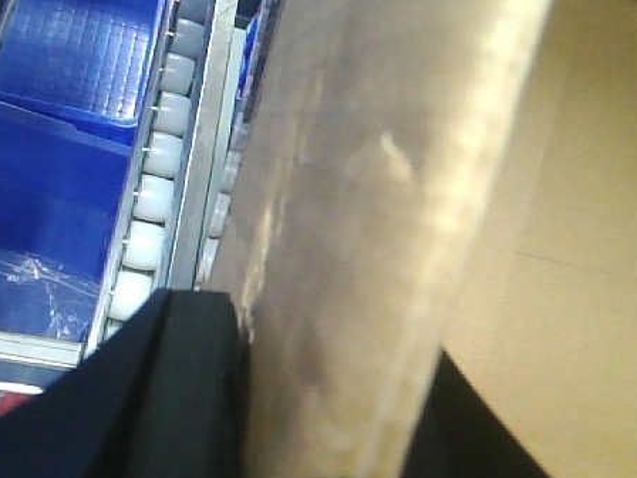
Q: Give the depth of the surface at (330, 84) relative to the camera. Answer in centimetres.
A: Looks like 9.1 centimetres.
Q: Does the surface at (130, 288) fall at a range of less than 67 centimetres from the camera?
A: yes
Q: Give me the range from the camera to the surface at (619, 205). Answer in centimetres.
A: Looks like 35.9 centimetres.
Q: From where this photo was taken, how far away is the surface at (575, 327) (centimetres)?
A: 35.8 centimetres.
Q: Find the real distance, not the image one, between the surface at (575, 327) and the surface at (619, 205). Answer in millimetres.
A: Estimated: 64 millimetres.
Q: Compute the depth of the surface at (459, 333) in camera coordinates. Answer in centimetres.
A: It's 34.6 centimetres away.
